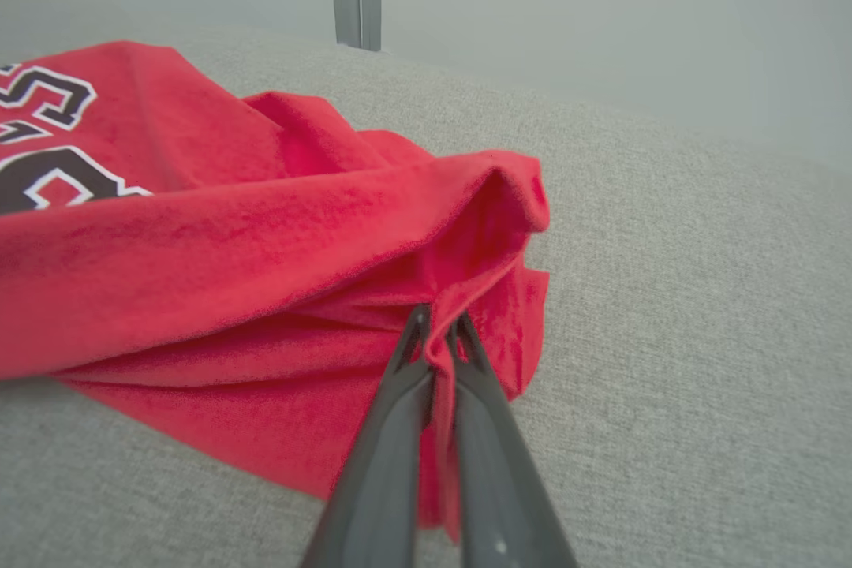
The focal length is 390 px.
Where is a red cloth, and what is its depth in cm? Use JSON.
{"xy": [250, 237], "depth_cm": 11.2}
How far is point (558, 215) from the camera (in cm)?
19.3
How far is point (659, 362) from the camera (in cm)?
14.8
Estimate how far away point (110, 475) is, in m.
0.108
